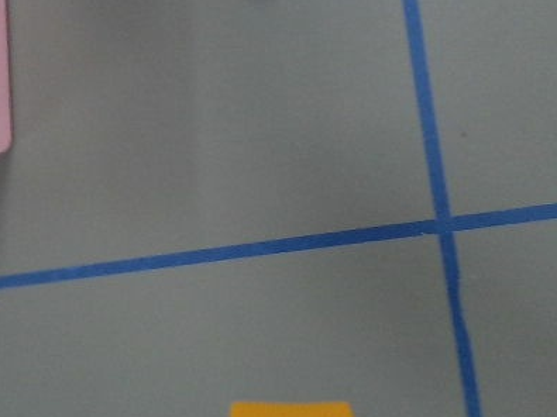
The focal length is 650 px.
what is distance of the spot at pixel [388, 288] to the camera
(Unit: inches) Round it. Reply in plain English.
About 18 inches from the camera.

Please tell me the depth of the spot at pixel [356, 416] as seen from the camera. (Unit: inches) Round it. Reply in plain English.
Maybe 18 inches.

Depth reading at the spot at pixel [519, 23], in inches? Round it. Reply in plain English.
About 16 inches from the camera.

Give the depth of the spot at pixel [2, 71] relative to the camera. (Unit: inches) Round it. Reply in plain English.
Approximately 18 inches.

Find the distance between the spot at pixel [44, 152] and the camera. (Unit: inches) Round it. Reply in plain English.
19 inches or so.

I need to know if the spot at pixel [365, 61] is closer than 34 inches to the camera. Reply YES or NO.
YES.

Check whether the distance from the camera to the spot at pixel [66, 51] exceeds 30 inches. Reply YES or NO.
NO.

